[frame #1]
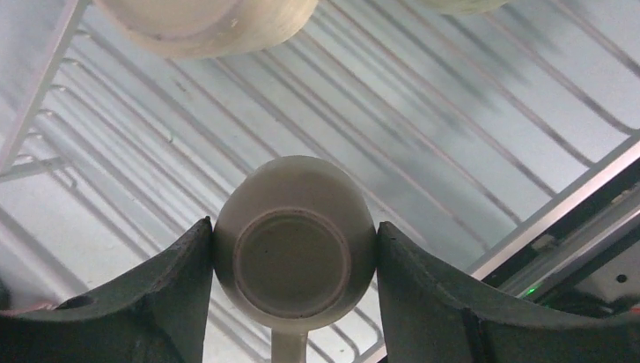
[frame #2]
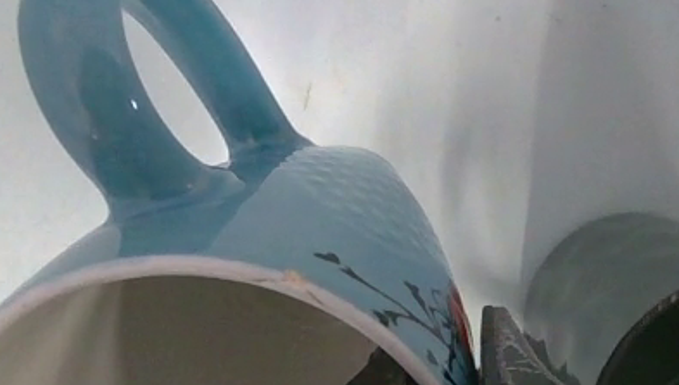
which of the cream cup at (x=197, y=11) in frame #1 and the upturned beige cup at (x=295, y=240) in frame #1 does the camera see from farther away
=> the cream cup
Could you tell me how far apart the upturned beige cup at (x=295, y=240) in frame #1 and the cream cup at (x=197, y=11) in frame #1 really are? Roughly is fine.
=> approx. 10 centimetres
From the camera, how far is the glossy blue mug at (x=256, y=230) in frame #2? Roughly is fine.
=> approx. 11 centimetres
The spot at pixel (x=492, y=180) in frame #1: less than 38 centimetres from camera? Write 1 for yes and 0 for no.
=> 1
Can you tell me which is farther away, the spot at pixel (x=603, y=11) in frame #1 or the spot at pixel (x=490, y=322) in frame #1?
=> the spot at pixel (x=603, y=11) in frame #1
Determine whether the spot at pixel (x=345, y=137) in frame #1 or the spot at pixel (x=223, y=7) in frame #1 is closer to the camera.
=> the spot at pixel (x=223, y=7) in frame #1
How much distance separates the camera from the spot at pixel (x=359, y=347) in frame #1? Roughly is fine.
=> approx. 33 centimetres
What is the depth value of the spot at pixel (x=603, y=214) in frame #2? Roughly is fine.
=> approx. 27 centimetres
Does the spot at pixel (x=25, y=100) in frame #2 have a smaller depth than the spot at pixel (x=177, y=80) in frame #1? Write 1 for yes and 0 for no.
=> 1
